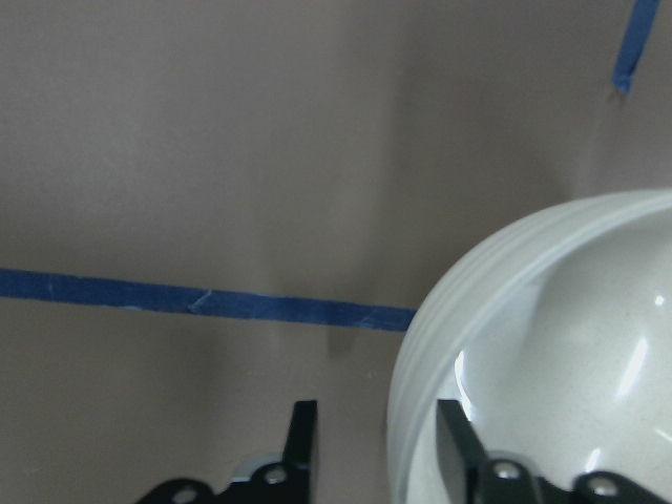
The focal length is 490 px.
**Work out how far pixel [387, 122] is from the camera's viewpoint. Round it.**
The camera is 6 inches from pixel [387, 122].

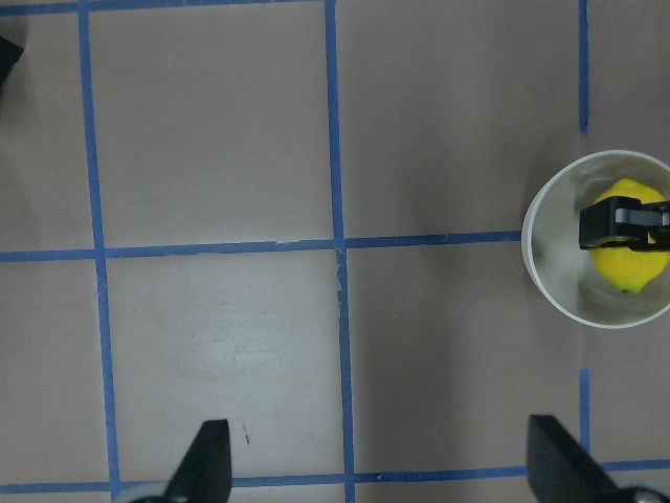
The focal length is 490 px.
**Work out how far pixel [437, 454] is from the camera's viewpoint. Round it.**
The camera is 19 inches from pixel [437, 454].

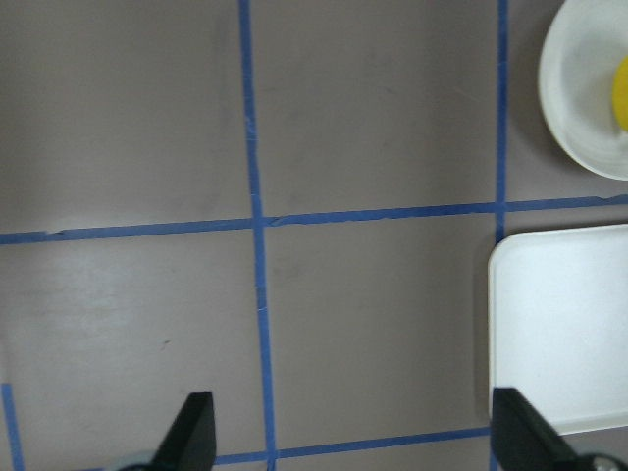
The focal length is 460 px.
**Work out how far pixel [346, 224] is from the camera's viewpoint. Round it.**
The camera is 17 inches from pixel [346, 224].

